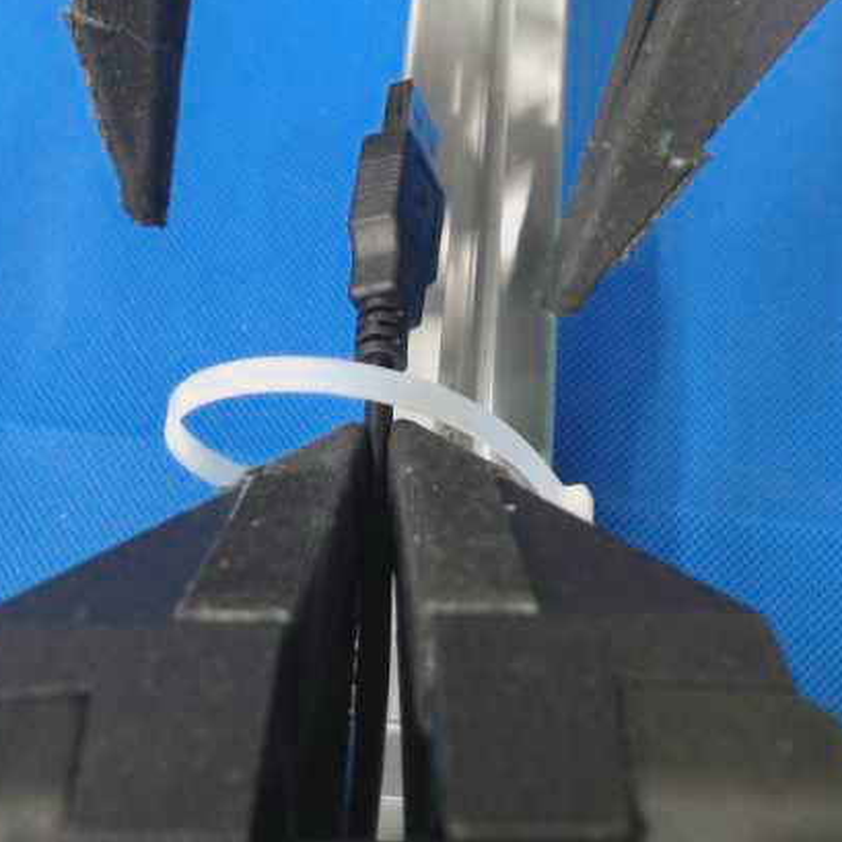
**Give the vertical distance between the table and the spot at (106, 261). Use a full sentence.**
Relative to the table, the height of the spot at (106, 261) is 0 millimeters.

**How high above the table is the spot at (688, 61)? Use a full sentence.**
Relative to the table, the height of the spot at (688, 61) is 131 millimeters.

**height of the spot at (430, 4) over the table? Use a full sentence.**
The spot at (430, 4) is 26 millimeters above the table.

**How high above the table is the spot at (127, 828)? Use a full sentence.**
Relative to the table, the height of the spot at (127, 828) is 163 millimeters.

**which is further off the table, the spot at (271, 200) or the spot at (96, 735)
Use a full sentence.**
The one that's higher is the spot at (96, 735).

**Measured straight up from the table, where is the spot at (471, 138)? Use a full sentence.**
Measured up from the table, the spot at (471, 138) is at 24 millimeters.

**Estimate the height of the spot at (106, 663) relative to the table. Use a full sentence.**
The spot at (106, 663) is 155 millimeters above the table.

